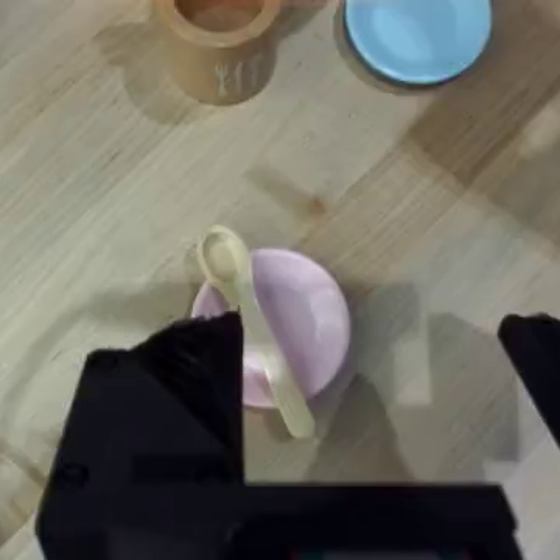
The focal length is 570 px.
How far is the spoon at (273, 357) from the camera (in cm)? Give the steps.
True size ≈ 11.1 cm
Edge pixels: (210, 229), (312, 434)
Apparent size = √((312 - 210)² + (434 - 229)²) = 229 px
Depth = focal length · true size / apparent size = 570 · 11.1 / 229 = 27.6 cm
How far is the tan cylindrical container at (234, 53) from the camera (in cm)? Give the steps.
True size ≈ 5.2 cm
Edge pixels: (168, 52), (274, 52)
Apparent size = 274 - 168 = 106 px
Depth = focal length · true size / apparent size = 570 · 5.2 / 106 = 28.0 cm
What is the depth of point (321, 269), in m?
0.287
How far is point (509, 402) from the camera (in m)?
0.291
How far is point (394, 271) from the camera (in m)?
0.300
